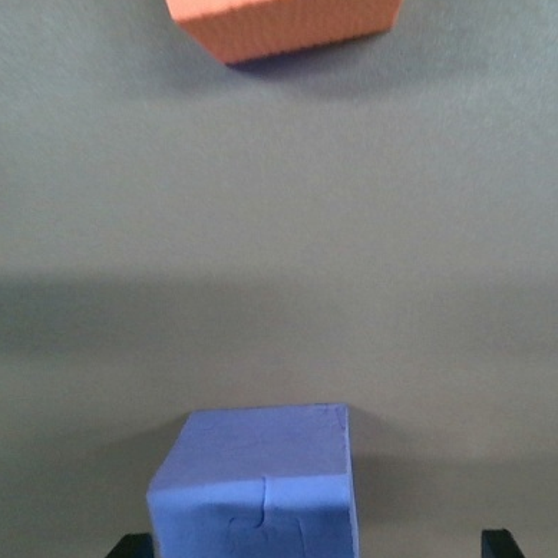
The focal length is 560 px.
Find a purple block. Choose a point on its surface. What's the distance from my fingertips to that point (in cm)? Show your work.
Where the fingertips would meet: pixel (319, 538), depth ≈ 16.4 cm
Purple block: pixel (261, 542), depth ≈ 16.7 cm
Ahead = object depth − fingertip depth = 16.7 − 16.4 = 0.3 cm
Right of the fingertips ≈ -1.8 cm
Down from the fingertips ≈ 0.3 cm
Straight-line distance = √(ahead² + right² + down²) = √(0.3² + (-1.8)² + 0.3²) = 1.8 cm
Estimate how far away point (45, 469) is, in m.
0.229
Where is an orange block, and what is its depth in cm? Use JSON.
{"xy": [284, 20], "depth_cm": 15.0}
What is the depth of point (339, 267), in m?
0.209
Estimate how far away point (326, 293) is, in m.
0.212
